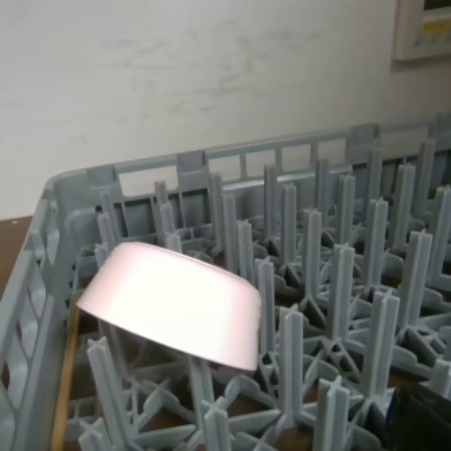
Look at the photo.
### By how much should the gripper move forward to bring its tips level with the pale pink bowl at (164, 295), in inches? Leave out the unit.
5.2

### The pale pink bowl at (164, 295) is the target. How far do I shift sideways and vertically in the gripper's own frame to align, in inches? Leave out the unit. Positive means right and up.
[-0.2, -2.1]

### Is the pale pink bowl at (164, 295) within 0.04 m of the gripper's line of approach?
no

